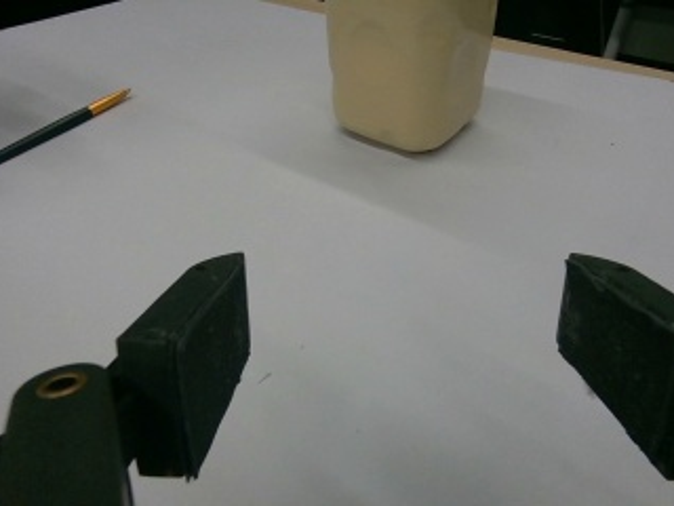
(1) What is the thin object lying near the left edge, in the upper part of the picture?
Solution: A dark stick with a gold tip, like a paintbrush or pen
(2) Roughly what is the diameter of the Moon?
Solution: About 3,500 kilometres
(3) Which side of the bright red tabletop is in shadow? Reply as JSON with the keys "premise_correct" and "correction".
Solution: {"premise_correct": false, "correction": "The tabletop isn't bright red; its surface is white or pale grey."}
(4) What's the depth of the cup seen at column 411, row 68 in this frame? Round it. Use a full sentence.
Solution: Relative to the camera, the cup seen at column 411, row 68 sits at a depth of 0.25 m.
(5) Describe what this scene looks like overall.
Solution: A pale work surface is seen from just behind two dark gripper fingers, which are open with nothing between them. Towards the back stands a cream container with its top out of view, and a slim dark stick with a gold tip lies on the left. The background beyond the table is mostly dark.
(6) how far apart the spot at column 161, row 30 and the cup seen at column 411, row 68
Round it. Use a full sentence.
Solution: The direct distance between the spot at column 161, row 30 and the cup seen at column 411, row 68 works out to 0.37 m.
